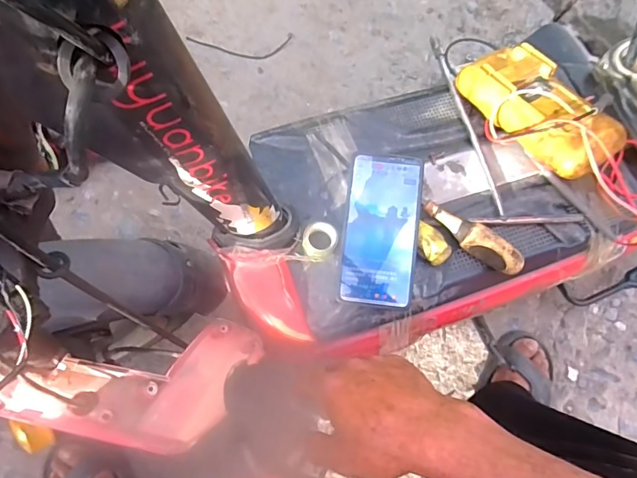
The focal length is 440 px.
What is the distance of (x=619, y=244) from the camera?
1.720 ft

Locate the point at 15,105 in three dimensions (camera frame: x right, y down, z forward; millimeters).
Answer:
(-136, -60, 199)

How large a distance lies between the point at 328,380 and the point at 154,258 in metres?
0.26

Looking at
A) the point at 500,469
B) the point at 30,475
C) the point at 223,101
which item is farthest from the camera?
the point at 223,101

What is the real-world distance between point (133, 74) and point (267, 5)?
1015 mm

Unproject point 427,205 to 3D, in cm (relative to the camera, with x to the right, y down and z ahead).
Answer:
(11.9, -3.6, 47.8)

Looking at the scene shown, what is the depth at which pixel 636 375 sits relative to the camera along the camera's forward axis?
0.81 m

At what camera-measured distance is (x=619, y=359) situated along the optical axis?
0.82m

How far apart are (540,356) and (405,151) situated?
482mm

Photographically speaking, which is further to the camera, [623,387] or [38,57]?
[623,387]

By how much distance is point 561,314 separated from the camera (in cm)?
84.4

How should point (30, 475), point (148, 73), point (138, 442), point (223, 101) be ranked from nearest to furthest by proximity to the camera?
point (148, 73)
point (138, 442)
point (30, 475)
point (223, 101)

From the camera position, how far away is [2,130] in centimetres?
20.8

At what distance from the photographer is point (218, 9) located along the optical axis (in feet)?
3.54

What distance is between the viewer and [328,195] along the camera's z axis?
0.50 metres

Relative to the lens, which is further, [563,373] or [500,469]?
[563,373]

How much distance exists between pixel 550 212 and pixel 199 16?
935 mm

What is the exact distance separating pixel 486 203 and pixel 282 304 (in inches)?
10.17

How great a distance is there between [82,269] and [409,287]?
1.057 ft

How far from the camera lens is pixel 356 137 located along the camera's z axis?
1.719 feet

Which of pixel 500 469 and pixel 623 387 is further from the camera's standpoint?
pixel 623 387

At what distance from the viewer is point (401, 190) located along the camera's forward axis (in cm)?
46.3

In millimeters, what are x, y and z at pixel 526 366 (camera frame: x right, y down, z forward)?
(351, 214, 742)
